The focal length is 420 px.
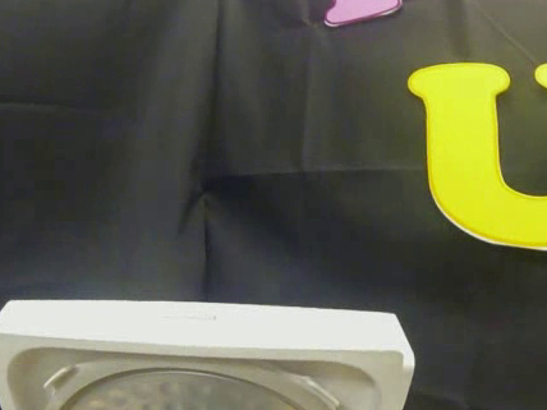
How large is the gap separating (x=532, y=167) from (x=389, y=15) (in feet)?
1.310

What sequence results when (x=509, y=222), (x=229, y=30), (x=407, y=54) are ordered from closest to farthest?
(x=509, y=222) < (x=407, y=54) < (x=229, y=30)

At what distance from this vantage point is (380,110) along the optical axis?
0.666m

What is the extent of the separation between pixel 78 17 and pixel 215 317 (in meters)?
0.889

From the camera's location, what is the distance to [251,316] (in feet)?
0.639

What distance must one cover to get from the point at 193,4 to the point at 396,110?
2.178 ft

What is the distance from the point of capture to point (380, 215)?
64.2cm

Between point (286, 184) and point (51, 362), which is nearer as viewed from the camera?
point (51, 362)

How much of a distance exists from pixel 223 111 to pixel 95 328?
0.825m

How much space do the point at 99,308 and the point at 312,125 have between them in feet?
2.086

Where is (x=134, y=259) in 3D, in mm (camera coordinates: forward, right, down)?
(791, -280, 120)

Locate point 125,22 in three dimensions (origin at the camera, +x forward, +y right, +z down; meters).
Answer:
(0.837, -0.315, -0.510)

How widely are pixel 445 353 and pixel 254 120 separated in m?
0.622

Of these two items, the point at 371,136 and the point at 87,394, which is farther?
the point at 371,136

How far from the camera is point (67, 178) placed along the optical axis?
0.720 meters

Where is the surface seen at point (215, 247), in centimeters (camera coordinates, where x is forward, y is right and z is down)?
(89.1, -12.7, 10.4)

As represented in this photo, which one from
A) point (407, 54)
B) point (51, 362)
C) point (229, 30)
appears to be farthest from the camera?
point (229, 30)

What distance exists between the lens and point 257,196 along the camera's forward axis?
82.8cm

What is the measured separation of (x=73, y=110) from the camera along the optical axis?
743mm

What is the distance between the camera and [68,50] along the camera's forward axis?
0.744m

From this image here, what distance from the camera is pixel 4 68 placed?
658mm

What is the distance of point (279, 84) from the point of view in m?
0.830

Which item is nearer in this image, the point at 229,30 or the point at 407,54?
the point at 407,54
